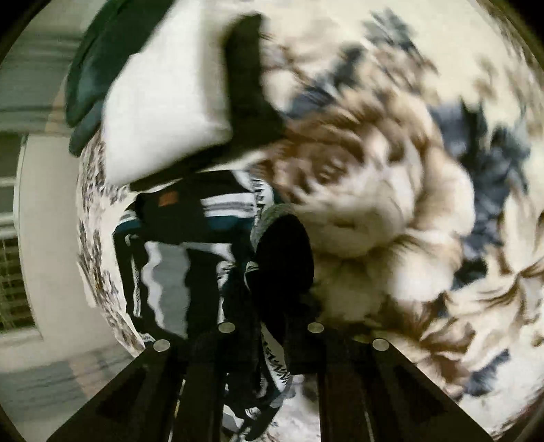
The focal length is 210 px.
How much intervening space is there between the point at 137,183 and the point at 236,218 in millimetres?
258

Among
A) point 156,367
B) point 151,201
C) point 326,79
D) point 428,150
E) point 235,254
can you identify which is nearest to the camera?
point 156,367

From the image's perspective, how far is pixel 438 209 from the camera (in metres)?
0.126

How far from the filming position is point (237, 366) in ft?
0.204

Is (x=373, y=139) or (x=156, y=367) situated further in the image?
(x=373, y=139)

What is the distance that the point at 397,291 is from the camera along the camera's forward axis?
5.75 inches

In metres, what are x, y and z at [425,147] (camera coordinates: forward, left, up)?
(0.126, -0.120, 0.059)

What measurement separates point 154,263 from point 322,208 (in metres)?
0.282

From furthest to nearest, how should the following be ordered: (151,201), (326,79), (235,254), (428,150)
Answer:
(151,201)
(235,254)
(326,79)
(428,150)

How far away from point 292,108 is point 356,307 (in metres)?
0.199

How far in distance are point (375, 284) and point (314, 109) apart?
0.548 ft

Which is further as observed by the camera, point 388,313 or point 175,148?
point 175,148

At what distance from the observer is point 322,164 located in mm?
179

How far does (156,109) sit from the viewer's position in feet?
0.620

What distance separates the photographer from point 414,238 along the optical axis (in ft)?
0.455

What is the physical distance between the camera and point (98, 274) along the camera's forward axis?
595 mm

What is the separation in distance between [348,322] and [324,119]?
18.6 centimetres

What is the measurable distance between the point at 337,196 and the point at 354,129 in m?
0.061

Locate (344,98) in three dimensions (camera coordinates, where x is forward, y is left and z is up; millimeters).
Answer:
(161, -65, 111)

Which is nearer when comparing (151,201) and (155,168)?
(155,168)

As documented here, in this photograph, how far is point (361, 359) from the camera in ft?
0.195

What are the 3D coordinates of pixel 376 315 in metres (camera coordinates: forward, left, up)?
(0.155, -0.092, -0.082)

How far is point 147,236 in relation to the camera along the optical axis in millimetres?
326
